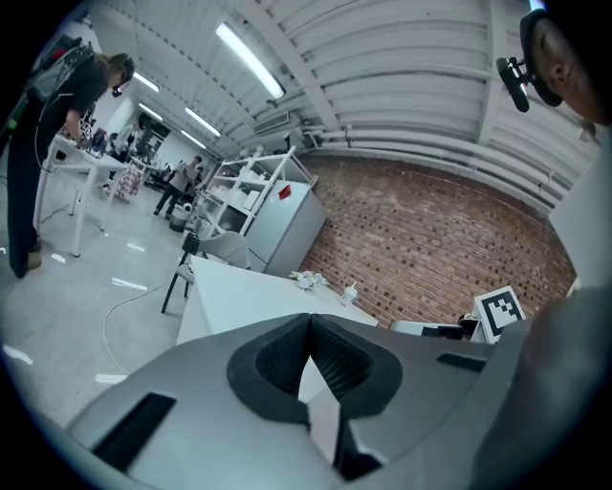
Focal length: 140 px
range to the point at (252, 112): 244 centimeters
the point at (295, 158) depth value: 177 centimeters
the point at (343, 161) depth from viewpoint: 211 centimeters
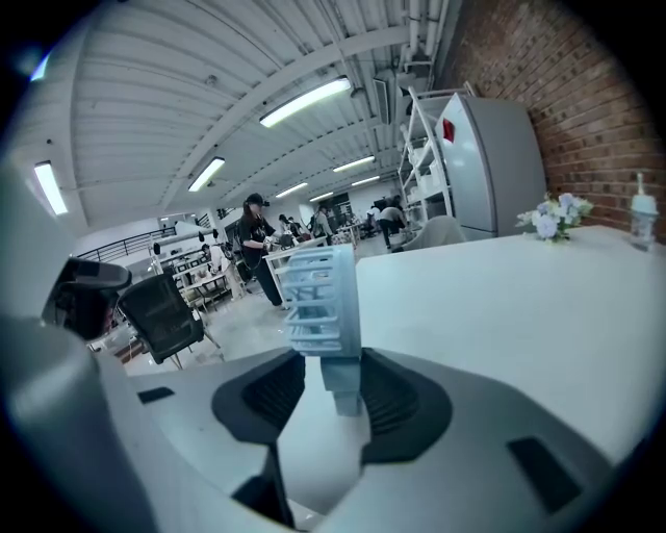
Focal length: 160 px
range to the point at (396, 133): 328 centimeters
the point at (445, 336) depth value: 16 centimeters
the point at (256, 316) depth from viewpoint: 220 centimeters
